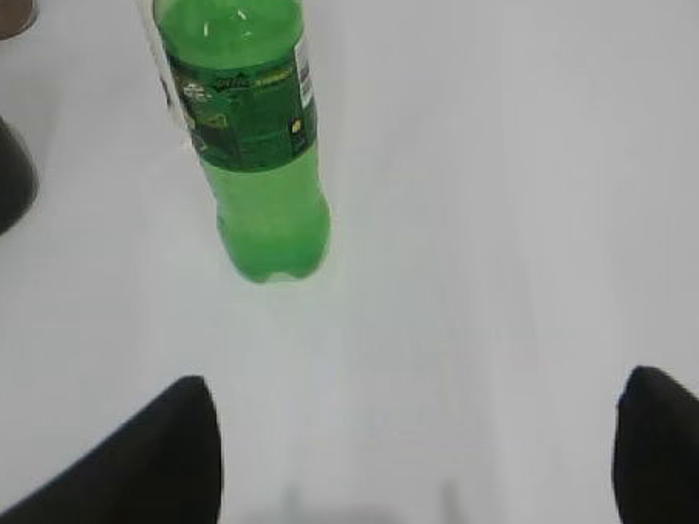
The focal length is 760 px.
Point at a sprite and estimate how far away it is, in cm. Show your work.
Position in the image: (245, 118)
Edges: (177, 113), (312, 95)
Size in the image = sqrt((312 - 177)**2 + (113 - 95)**2) = 136 px
True size ~ 5.6 cm
Distance from the camera = focal length * true size / size in the image = 760 * 5.6 / 136 = 31.3 cm
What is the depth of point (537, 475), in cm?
34.7
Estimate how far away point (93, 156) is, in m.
0.482
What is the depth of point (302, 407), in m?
0.372
